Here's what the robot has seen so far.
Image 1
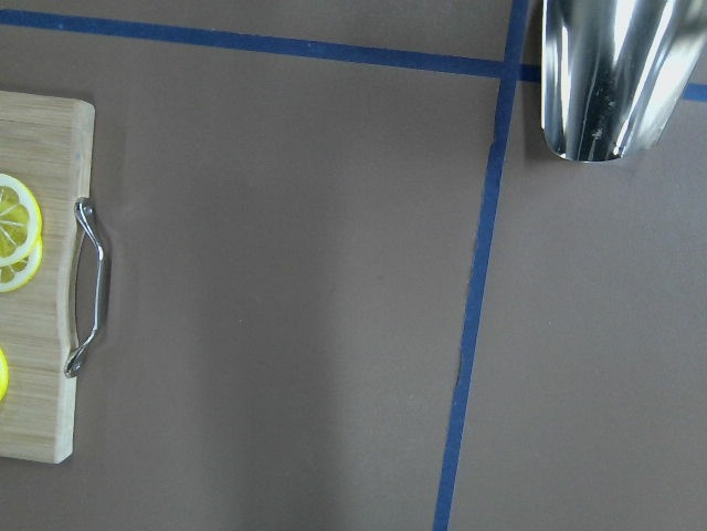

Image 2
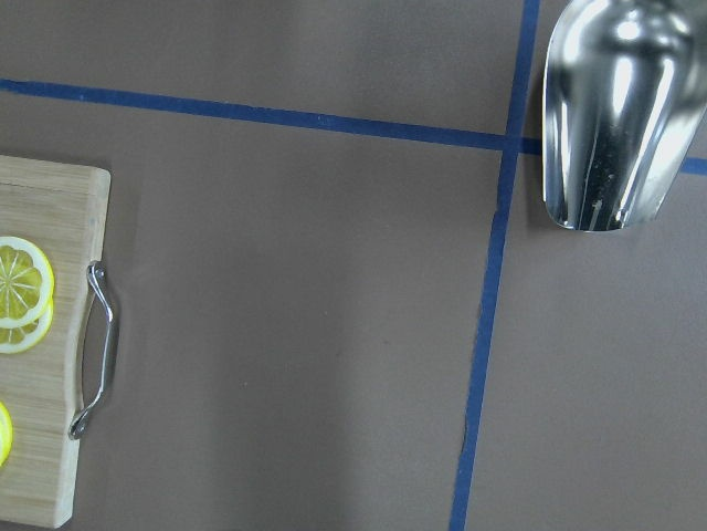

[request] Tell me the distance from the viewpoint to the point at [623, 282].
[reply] The point at [623, 282] appears at a camera distance of 33.0 cm.
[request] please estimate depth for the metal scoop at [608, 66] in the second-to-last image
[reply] The metal scoop at [608, 66] in the second-to-last image is at a depth of 30.0 cm.
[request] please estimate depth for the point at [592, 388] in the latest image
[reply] Relative to the camera, the point at [592, 388] in the latest image sits at a depth of 33.3 cm.
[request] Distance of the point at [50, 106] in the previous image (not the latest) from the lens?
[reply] The point at [50, 106] in the previous image (not the latest) lies at roughly 32.0 cm from the camera.
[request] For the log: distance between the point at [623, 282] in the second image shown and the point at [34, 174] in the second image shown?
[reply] Taking depth into account, the point at [623, 282] in the second image shown and the point at [34, 174] in the second image shown are 38.9 cm apart.
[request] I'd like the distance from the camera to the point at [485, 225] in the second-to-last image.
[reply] The point at [485, 225] in the second-to-last image is at a depth of 32.9 cm.
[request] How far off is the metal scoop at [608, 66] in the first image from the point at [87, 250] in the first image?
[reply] The distance of the point at [87, 250] in the first image from the metal scoop at [608, 66] in the first image is about 34.5 cm.
